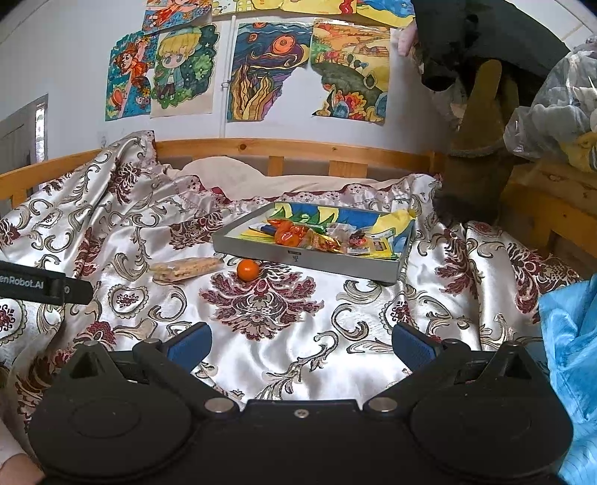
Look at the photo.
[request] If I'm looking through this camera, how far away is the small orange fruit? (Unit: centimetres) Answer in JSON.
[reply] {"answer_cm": 41.7}
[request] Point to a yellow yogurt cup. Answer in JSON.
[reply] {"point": null}
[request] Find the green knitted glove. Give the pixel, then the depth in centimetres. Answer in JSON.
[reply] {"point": null, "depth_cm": null}
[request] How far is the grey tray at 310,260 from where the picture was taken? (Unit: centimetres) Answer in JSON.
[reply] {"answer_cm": 44.7}
